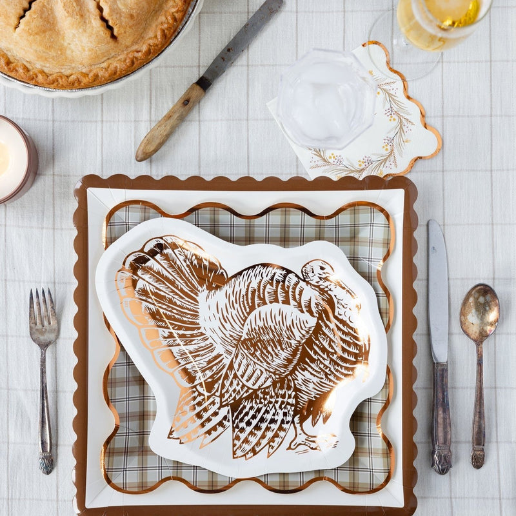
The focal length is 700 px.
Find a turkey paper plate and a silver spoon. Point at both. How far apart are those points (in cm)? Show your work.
Turkey paper plate: at (245, 347), depth ≈ 61.0 cm
Silver spoon: at (480, 331), depth ≈ 64.5 cm
Offset in the image plane ≈ 21.6 cm
Depth offset = 64.5 - 61.0 = 3.5 cm
Straight-line distance = √(offset in the image plane² + depth offset²) = √(21.6² + 3.5²) = 21.9 cm
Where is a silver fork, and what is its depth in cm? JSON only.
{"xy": [44, 340], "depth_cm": 64.8}
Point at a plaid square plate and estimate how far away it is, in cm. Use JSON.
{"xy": [140, 400], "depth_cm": 61.7}
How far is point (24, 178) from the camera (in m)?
0.635
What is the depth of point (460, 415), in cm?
65.2
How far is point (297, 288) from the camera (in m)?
0.609
